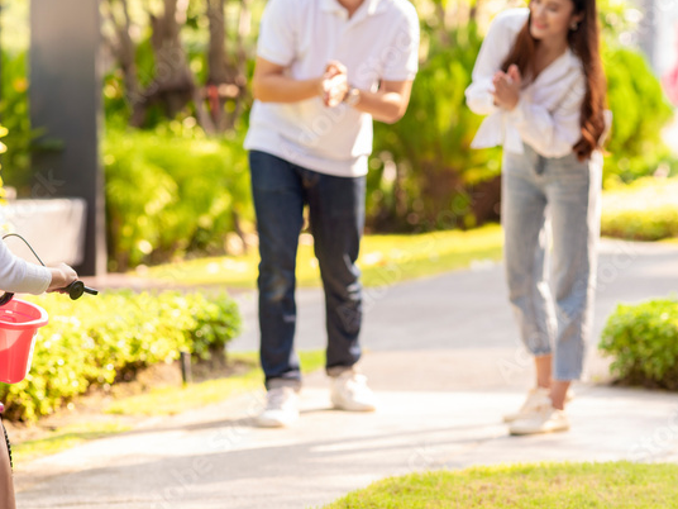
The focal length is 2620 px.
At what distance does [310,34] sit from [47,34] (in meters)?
6.95

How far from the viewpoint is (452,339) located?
16.3m

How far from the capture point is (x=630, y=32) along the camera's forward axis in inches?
1423

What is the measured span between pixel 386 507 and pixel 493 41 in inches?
118

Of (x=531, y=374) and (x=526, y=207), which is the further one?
(x=531, y=374)

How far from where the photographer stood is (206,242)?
2489cm

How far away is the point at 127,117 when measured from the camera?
93.7 ft

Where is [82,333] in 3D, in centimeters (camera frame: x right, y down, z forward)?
(-116, 36, 1187)

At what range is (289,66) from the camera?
11739 millimetres

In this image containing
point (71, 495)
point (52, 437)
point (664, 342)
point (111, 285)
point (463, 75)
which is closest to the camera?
point (71, 495)

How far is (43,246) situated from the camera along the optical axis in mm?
17221

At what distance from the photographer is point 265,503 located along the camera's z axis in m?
9.29

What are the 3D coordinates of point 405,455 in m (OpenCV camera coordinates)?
(0.27, 0.81, 10.66)

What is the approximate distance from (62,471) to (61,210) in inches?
300

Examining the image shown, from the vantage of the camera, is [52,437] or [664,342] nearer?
[52,437]

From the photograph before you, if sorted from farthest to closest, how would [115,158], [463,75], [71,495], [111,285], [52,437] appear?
[463,75], [115,158], [111,285], [52,437], [71,495]

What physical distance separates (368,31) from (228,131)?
1757cm

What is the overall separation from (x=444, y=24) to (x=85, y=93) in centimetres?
1399

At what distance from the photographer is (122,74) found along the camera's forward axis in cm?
2953

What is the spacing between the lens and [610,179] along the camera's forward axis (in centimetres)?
3658

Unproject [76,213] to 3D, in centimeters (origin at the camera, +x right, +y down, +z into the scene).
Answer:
(-182, -28, 1812)

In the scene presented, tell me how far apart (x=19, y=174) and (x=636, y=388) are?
6041mm

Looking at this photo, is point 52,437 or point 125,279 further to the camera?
point 125,279
